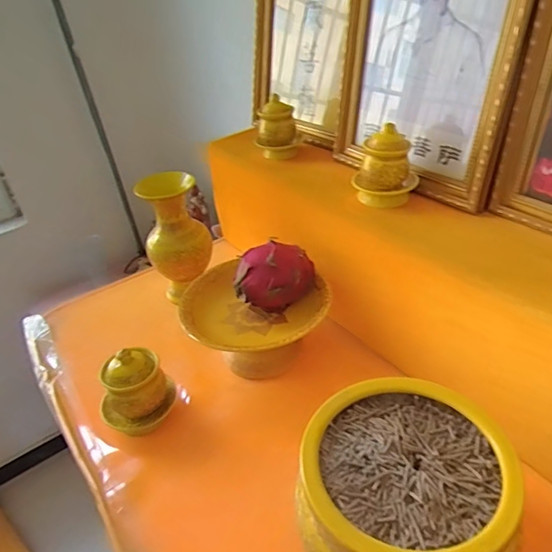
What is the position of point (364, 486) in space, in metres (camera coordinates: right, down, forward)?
(0.074, 0.175, 0.396)

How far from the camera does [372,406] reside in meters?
0.459

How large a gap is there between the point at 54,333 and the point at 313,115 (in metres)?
0.609

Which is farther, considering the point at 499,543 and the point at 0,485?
the point at 0,485

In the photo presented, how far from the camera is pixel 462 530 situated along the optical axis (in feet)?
1.183

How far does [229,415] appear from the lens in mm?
610

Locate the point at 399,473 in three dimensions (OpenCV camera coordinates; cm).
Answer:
(10.3, 16.6, 39.8)

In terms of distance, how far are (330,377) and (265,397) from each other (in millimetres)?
92

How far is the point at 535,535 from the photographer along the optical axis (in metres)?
0.450

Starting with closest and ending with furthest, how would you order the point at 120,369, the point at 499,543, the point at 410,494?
the point at 499,543 → the point at 410,494 → the point at 120,369

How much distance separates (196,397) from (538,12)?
1.937ft

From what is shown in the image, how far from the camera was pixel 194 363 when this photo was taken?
0.695 metres

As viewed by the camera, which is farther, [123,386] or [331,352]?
[331,352]

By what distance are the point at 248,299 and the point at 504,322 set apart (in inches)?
12.09

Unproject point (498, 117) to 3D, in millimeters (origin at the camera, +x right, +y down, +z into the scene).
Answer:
(246, -175, 524)

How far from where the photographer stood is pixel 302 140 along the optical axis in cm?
79.7

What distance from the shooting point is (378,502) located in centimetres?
38.4

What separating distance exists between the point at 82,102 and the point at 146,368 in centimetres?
116.3

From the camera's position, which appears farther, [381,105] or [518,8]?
[381,105]

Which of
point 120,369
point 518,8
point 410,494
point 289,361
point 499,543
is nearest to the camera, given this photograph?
point 499,543

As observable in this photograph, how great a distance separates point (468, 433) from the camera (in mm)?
431

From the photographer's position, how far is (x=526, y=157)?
53.3cm
